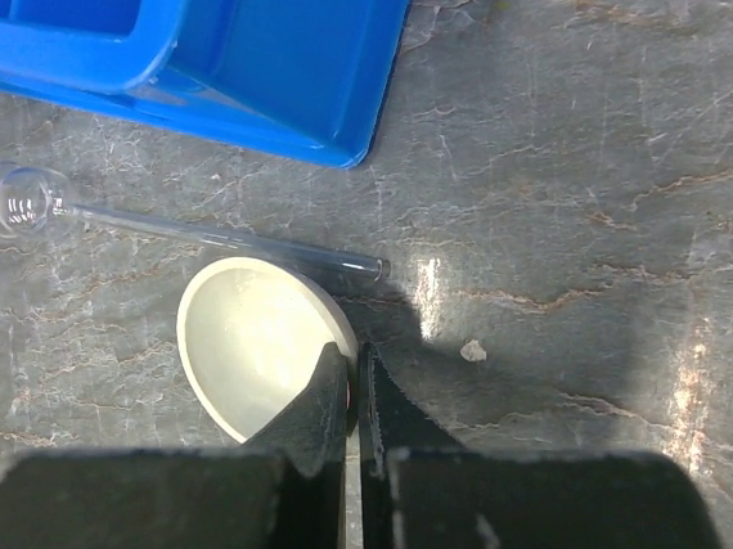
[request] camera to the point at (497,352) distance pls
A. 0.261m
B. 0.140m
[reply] B.
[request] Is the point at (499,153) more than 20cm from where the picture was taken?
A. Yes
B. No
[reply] B.
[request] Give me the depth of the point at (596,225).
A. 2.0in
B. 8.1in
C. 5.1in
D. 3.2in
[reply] C.
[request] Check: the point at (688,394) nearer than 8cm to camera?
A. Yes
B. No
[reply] B.
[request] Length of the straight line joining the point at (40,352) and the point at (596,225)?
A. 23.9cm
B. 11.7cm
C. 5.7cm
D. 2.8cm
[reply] A.
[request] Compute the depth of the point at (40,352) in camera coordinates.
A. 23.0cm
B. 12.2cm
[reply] A.
